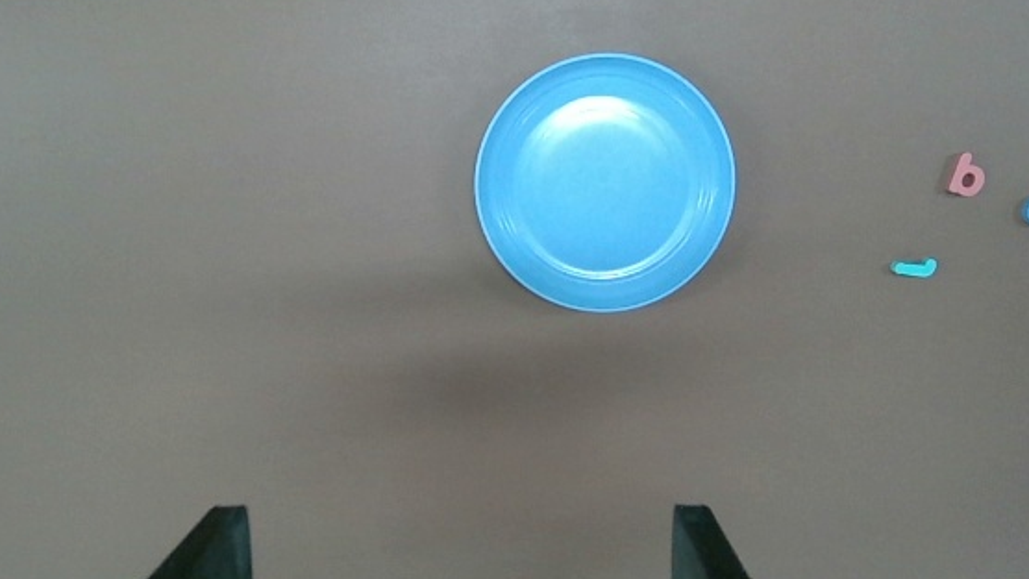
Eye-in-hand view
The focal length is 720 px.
**Question:** Test: the blue plate at [604, 172] width greater than 0.097m?
**Answer:** yes

**Question:** What's the range from the camera to the blue plate at [604, 172] in metres? Digits only.
**Answer:** 0.560

